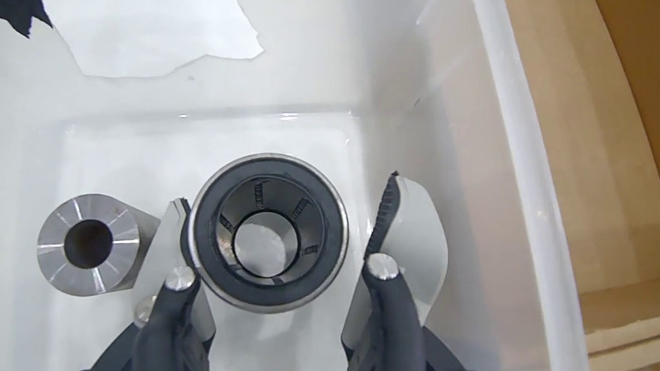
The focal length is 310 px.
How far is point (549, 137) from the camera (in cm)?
19.1
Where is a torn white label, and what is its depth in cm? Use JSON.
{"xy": [150, 23], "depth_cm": 11.5}
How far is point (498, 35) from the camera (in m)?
0.09
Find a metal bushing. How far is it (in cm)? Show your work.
Position in the image: (88, 254)
Opposite edges: (71, 294), (112, 198)
Apparent size = √((112 - 71)² + (294 - 198)²) = 104 px
Physical size ≈ 3.7 cm
Depth = focal length · physical size / apparent size = 310 · 3.7 / 104 = 11.0 cm
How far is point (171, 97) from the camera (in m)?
0.16
